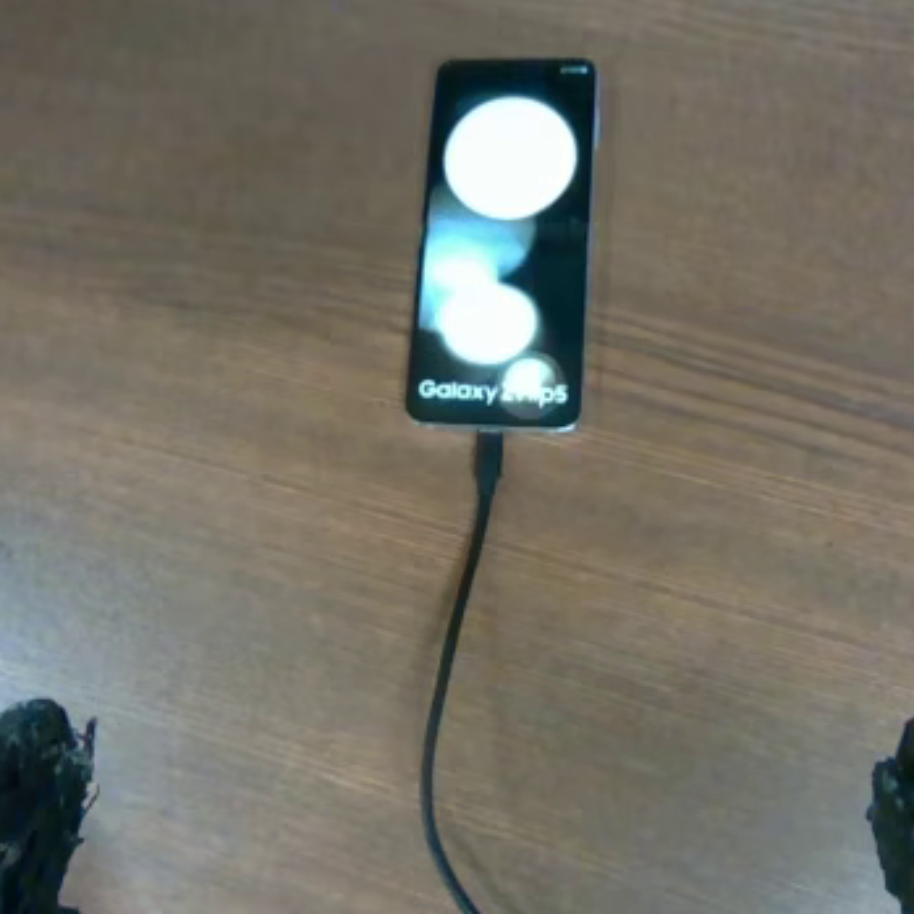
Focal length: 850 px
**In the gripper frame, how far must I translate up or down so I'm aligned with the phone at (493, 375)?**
down by 0.048 meters

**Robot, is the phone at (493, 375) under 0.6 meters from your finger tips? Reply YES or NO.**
YES

